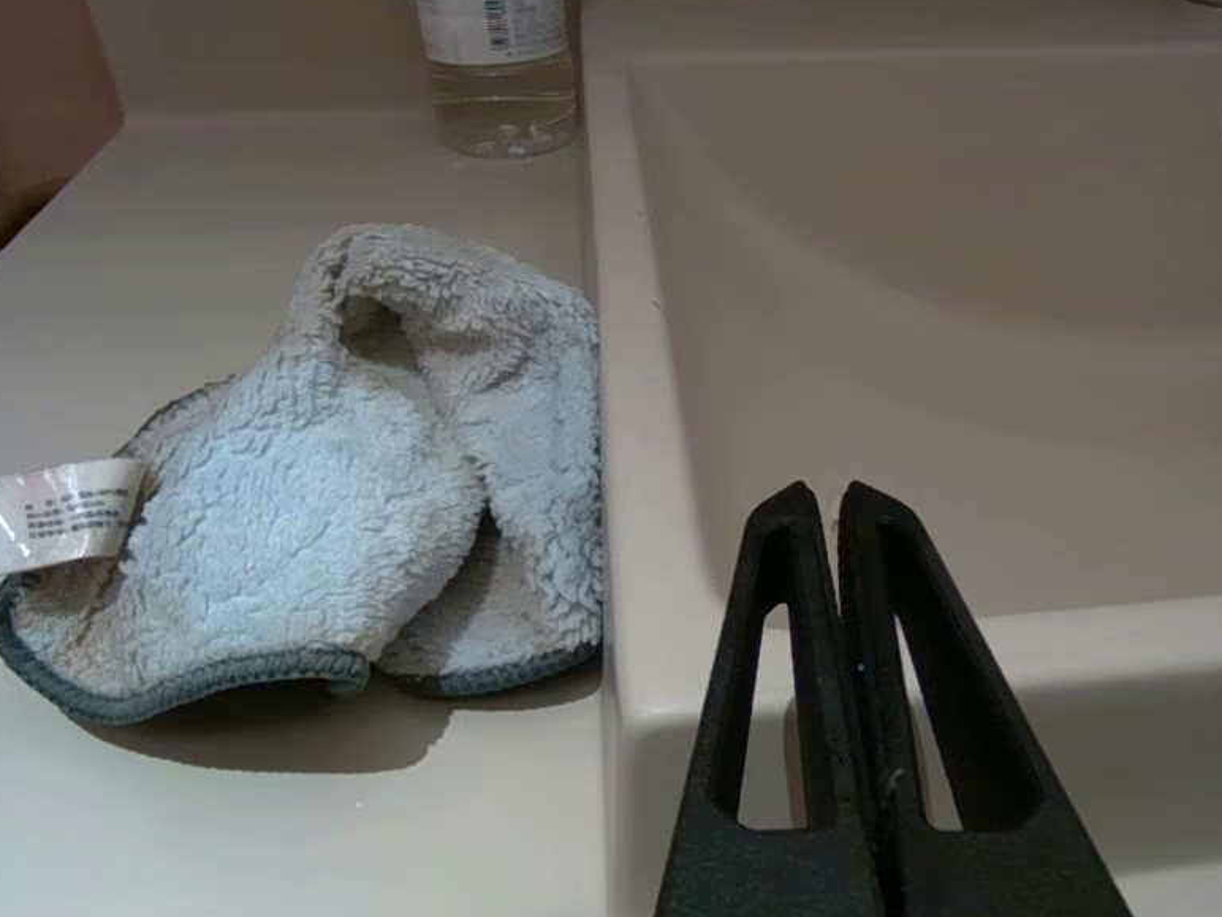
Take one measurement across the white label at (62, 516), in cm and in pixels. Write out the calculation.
Actual size ≈ 2.0 cm
Edges: (54, 468), (70, 562)
Apparent size = √((70 - 54)² + (562 - 468)²) = 95 px
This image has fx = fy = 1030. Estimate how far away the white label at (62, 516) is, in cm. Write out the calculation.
Depth = focal length × actual size / apparent size = 1030 × 2.0 / 95 = 21.7 cm
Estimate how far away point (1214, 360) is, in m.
0.450
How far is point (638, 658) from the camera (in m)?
0.154
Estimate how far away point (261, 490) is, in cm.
20.0
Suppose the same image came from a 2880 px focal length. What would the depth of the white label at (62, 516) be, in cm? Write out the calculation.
Depth = focal length × actual size / apparent size = 2880 × 2.0 / 95 = 60.6 cm
